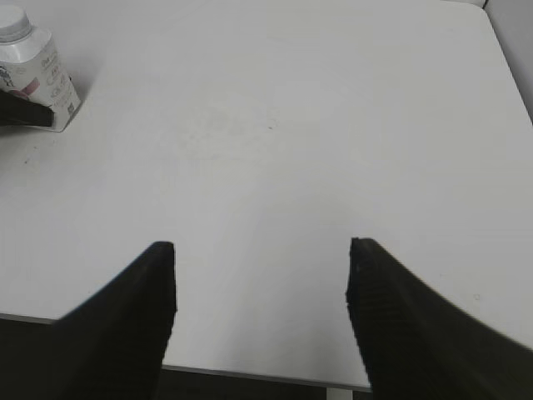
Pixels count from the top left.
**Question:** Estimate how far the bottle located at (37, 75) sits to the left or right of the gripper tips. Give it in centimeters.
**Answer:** The left-right offset of the bottle located at (37, 75) with respect to the end effector is 21.1 cm to the left.

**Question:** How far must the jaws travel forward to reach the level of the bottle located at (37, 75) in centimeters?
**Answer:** To be level with the bottle located at (37, 75), the gripper must still advance 31.0 cm.

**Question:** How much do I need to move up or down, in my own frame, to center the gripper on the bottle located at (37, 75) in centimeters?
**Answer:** On the wrist cam picture, the bottle located at (37, 75) is away from where the fingers aim, vertically, by 0.5 cm up.

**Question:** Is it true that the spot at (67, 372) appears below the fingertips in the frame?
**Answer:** Yes.

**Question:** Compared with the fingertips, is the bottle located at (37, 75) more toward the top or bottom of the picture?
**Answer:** The bottle located at (37, 75) is nearer the top of the picture than the fingertips.

